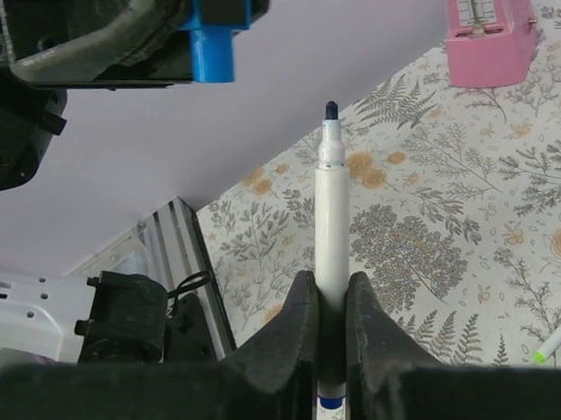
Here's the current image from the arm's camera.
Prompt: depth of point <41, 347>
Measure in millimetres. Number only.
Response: 405

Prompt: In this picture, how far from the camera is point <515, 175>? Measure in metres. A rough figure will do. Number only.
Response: 0.46

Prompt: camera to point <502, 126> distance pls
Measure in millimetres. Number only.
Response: 505

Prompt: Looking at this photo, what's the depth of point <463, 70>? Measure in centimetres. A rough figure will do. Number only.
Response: 56

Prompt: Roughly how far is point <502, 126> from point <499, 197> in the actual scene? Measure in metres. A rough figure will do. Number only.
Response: 0.10

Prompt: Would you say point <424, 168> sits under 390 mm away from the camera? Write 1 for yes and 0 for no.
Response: 0

